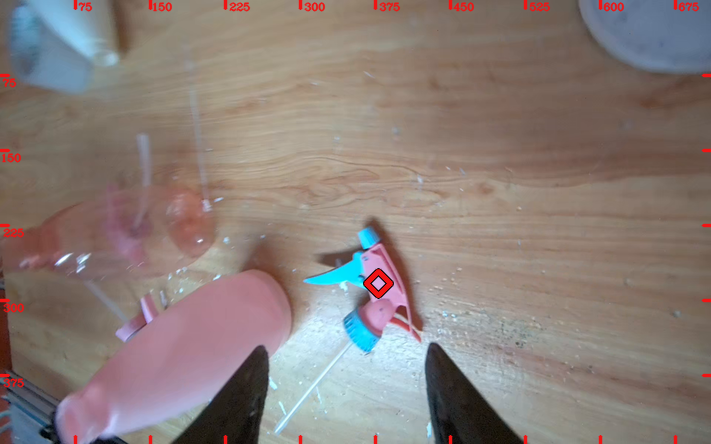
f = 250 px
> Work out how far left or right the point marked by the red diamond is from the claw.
right by 2.3 cm
